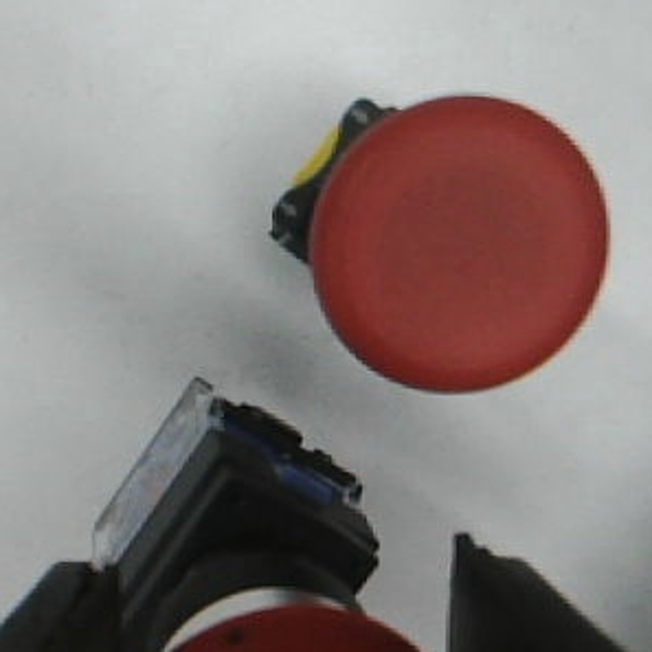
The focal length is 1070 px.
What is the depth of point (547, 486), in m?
0.223
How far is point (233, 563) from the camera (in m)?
0.144
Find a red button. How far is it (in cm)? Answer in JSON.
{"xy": [462, 235], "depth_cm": 13.6}
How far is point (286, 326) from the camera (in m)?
0.215
